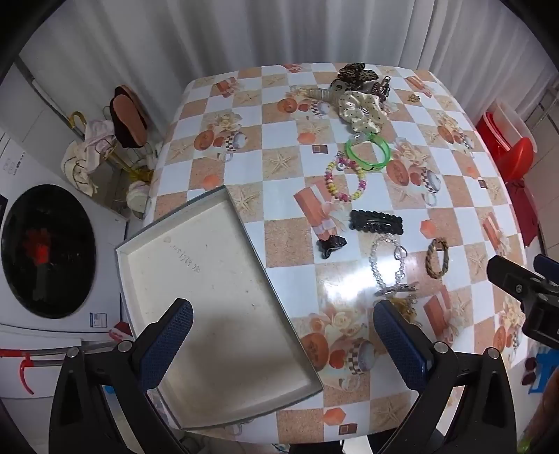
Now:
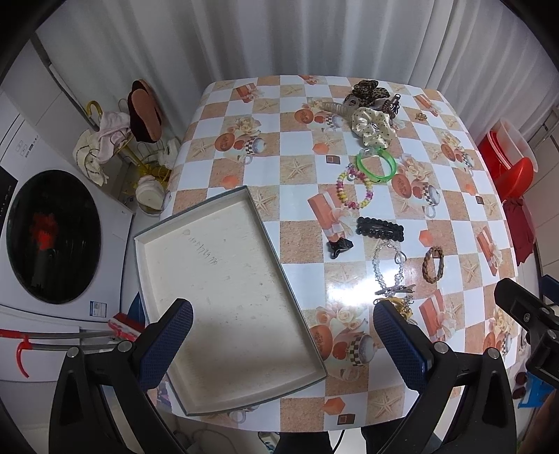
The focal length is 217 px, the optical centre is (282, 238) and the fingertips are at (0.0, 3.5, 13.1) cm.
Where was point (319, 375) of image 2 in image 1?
[314, 388]
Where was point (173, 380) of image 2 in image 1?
[165, 395]
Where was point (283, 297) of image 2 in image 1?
[271, 304]
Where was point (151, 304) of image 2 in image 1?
[137, 318]
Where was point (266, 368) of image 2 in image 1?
[260, 380]
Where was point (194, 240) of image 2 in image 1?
[175, 247]
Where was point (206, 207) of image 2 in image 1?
[185, 211]
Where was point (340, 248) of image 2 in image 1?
[331, 247]
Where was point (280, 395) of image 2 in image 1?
[275, 409]
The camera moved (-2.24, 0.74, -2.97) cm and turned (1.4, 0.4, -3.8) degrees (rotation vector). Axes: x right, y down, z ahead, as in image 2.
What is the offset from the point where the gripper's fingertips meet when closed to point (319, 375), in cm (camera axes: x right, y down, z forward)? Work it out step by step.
Match in image 1: (314, 388)
Lens distortion: too large to triangulate
Depth by eye ≈ 24.3 cm
Right of the camera ≈ 4.9 cm
Down from the camera ≈ 18.3 cm
Offset = (right, down, depth) − fingertips = (4.9, 18.3, 24.3) − (0.0, 3.5, 13.1) = (4.9, 14.8, 11.2) cm
Between the fingers? no
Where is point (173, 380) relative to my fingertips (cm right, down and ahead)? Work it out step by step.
Match in image 1: (165, 395)
Lens distortion: too large to triangulate
Depth by eye ≈ 23.8 cm
Right of the camera ≈ -16.0 cm
Down from the camera ≈ 21.0 cm
Offset = (right, down, depth) − fingertips = (-16.0, 21.0, 23.8) − (0.0, 3.5, 13.1) = (-16.0, 17.5, 10.7) cm
Between the fingers? no
